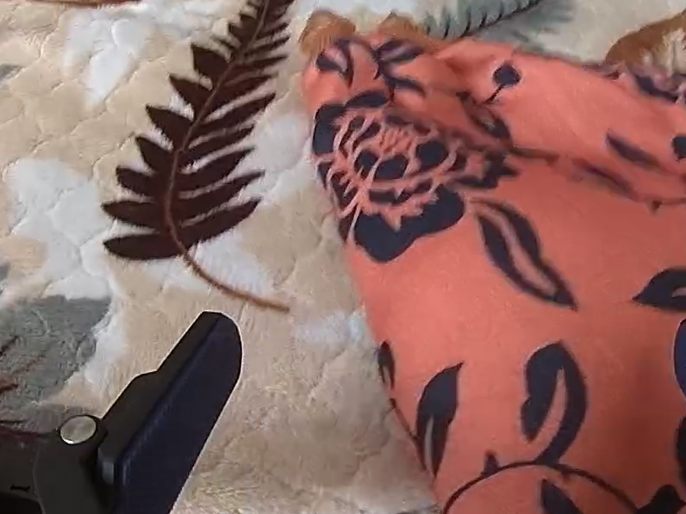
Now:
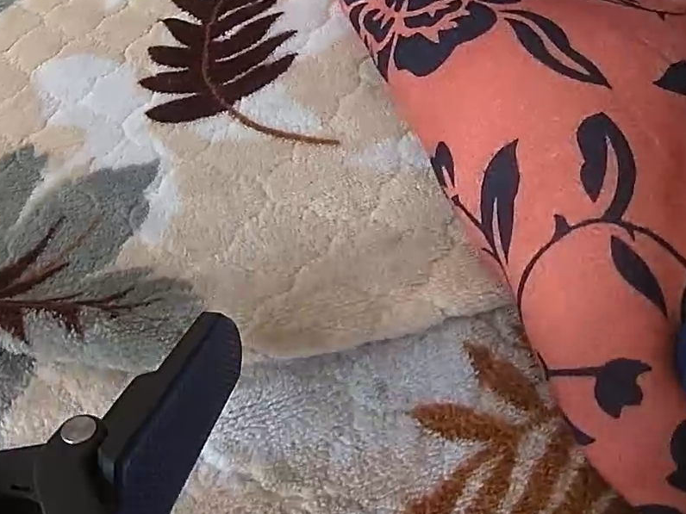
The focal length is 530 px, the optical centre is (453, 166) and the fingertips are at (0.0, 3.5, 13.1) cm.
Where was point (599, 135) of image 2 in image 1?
[550, 368]
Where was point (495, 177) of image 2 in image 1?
[434, 396]
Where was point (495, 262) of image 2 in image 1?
[424, 473]
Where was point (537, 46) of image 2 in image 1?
[502, 253]
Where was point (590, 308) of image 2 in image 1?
out of view
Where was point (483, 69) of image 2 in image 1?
[441, 269]
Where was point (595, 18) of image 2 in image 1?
[576, 215]
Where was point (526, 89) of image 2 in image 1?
[482, 304]
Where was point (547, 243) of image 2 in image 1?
[475, 478]
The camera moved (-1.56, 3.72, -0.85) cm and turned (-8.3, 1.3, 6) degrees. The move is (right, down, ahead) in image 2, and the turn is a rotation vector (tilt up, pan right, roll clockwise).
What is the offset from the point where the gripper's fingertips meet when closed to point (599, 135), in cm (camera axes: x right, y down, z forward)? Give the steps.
In image 1: (550, 368)
Lens distortion: too large to triangulate
Depth by eye ≈ 12.9 cm
Right of the camera = (x - centre x) * depth / focal length = (599 - 453) * 12.9 / 530 = 3.6 cm
Down from the camera = (y - centre y) * depth / focal length = (135 - 166) * 12.9 / 530 = -0.8 cm
Offset = (right, down, depth) - fingertips = (3.6, -0.8, 12.9) - (0.0, 3.5, 13.1) = (3.6, -4.3, -0.2) cm
Would closing now pinch that exact spot? no
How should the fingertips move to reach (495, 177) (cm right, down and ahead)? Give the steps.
In image 1: (434, 396)
Lens distortion: too large to triangulate
Depth by eye ≈ 13.7 cm
Right of the camera = (x - centre x) * depth / focal length = (495 - 453) * 13.7 / 530 = 1.1 cm
Down from the camera = (y - centre y) * depth / focal length = (177 - 166) * 13.7 / 530 = 0.3 cm
Offset = (right, down, depth) - fingertips = (1.1, 0.3, 13.7) - (0.0, 3.5, 13.1) = (1.1, -3.2, 0.6) cm
Would closing now pinch that exact spot? no
